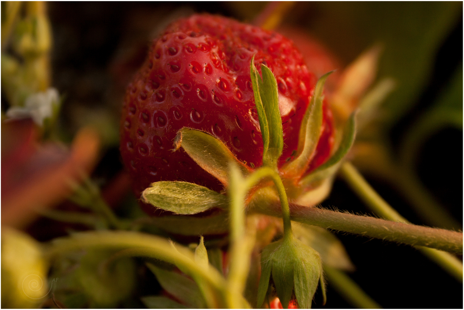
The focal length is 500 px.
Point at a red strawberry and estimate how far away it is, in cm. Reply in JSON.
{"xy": [211, 98], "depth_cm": 6.3}
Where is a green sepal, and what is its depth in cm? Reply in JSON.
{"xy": [268, 113], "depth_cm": 5.9}
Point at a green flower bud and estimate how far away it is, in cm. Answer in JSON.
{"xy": [290, 271], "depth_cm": 5.6}
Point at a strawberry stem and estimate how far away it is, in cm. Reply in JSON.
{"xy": [279, 191], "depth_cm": 5.7}
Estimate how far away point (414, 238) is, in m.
0.057
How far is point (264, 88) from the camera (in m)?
0.059
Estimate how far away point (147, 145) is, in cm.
6.5
